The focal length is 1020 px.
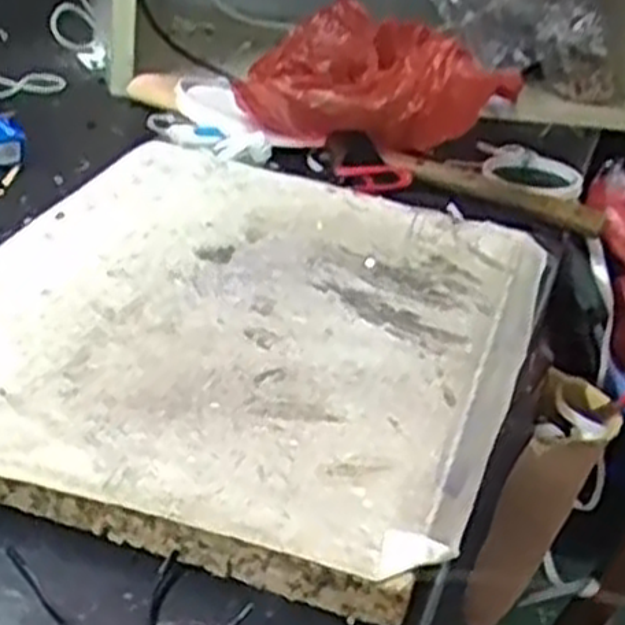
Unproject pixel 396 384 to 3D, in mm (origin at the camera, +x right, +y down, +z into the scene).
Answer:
(46, 39, 551)

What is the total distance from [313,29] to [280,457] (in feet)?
2.042

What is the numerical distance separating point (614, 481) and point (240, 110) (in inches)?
18.21

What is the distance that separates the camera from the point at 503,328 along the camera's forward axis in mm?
638

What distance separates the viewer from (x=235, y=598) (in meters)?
0.424

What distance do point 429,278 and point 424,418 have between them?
0.159 m

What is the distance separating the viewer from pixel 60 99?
95.2 centimetres

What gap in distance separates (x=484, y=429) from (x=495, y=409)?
0.096 feet

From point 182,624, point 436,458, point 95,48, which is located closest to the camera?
point 182,624

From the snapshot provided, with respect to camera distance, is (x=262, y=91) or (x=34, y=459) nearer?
(x=34, y=459)

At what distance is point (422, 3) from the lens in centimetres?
110.6

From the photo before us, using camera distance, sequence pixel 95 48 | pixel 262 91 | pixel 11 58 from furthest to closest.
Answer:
pixel 95 48 > pixel 11 58 > pixel 262 91

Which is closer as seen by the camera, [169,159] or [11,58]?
[169,159]

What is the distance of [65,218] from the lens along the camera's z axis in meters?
0.667

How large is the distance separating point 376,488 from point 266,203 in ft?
1.028

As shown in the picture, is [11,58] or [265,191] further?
[11,58]

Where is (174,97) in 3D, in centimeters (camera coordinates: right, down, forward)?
(-12.5, -19.4, 94.2)

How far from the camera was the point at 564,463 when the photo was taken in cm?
69.4

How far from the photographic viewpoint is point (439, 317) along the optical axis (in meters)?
0.626

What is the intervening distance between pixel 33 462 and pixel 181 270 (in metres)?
0.211

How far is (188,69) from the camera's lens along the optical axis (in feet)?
3.312

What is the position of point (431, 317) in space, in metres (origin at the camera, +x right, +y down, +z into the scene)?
(0.073, 0.003, 0.625)

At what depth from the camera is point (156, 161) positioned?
0.782 metres
